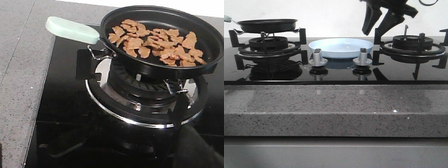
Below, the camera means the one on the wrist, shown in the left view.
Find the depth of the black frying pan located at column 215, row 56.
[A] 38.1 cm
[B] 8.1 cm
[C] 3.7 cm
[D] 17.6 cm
A
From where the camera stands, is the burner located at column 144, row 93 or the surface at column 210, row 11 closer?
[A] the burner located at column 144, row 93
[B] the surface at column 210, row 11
A
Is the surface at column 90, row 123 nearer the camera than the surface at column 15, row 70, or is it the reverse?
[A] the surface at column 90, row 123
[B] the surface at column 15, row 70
A
